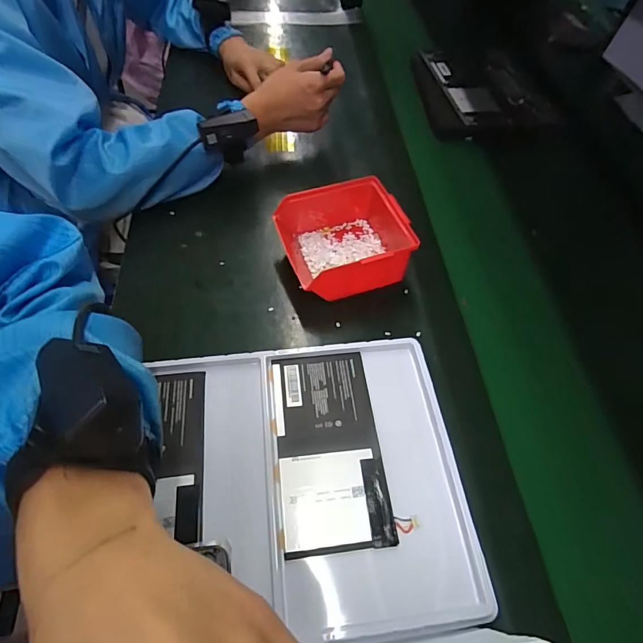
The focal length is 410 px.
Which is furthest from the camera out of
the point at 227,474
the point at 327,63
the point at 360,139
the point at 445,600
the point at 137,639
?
the point at 360,139

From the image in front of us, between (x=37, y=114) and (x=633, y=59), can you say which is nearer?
(x=37, y=114)

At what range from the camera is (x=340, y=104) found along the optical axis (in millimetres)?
717

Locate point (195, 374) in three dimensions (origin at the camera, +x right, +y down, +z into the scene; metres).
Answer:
(-0.124, 0.052, 0.405)

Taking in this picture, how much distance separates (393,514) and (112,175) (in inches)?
18.55

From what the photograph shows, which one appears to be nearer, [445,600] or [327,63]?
[445,600]

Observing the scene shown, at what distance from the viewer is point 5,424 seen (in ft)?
0.725

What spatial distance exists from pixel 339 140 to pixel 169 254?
34.5cm

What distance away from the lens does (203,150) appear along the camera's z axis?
52.4cm

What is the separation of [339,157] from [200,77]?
13.99 inches

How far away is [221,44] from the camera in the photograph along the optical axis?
720mm

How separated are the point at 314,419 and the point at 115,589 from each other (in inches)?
9.44

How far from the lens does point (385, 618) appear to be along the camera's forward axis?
0.306 m

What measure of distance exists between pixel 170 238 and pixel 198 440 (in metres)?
0.273

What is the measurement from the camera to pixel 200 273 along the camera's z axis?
19.25 inches

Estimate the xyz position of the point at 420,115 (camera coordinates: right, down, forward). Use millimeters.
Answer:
(164, -343, 686)

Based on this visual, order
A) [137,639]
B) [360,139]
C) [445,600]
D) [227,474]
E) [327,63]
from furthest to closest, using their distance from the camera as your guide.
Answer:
[360,139] > [327,63] > [227,474] > [445,600] > [137,639]

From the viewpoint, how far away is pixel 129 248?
51.2 centimetres

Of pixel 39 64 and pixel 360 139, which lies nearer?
pixel 39 64

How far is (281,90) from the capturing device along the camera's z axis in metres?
0.557

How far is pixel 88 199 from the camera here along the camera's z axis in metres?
0.495

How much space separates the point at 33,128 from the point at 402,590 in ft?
1.858

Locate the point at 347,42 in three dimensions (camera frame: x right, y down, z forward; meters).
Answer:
(0.058, -0.615, 0.911)
